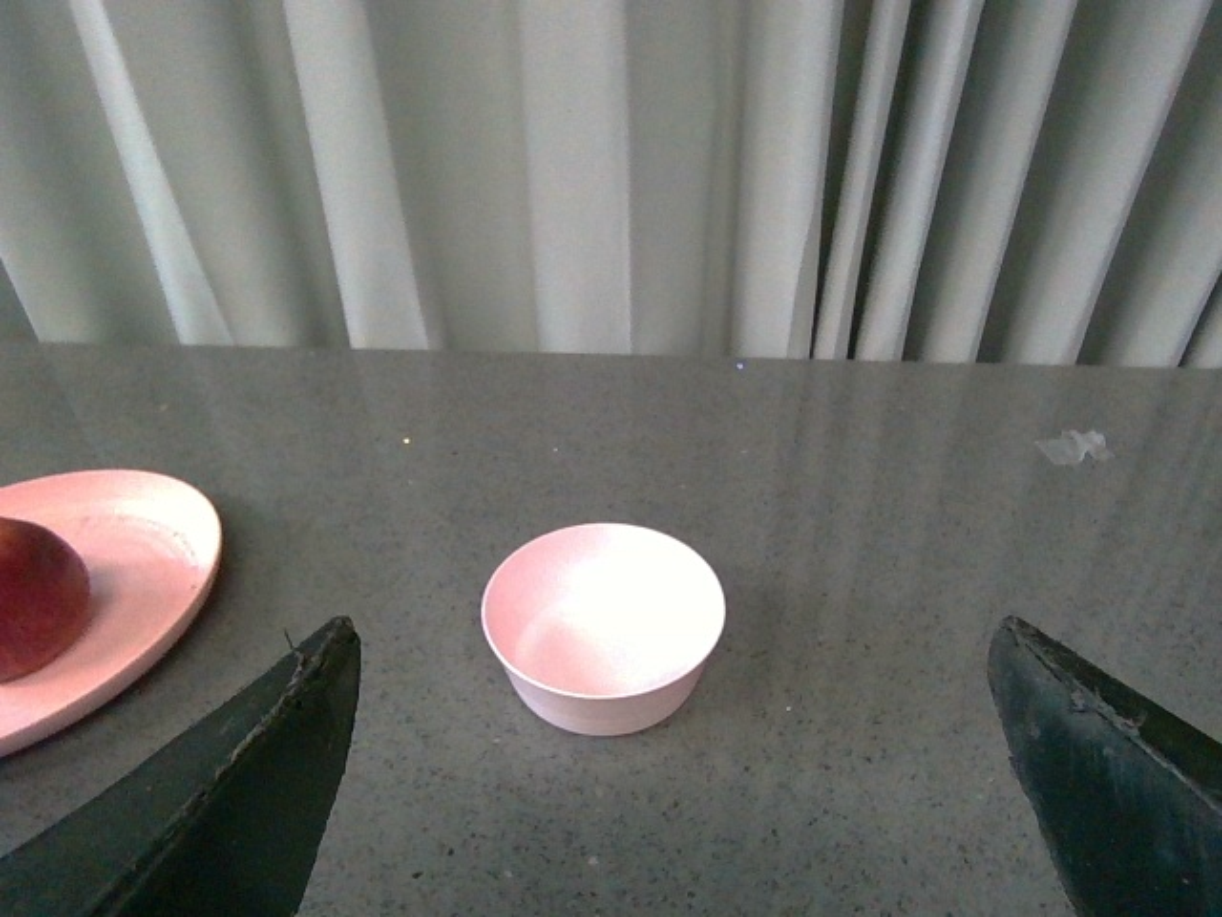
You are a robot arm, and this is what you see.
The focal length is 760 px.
The straight-line distance between the apple seen at (39, 598) and the bowl seen at (606, 627) is 29.7cm.
The width across the bowl works out to 12.2cm.
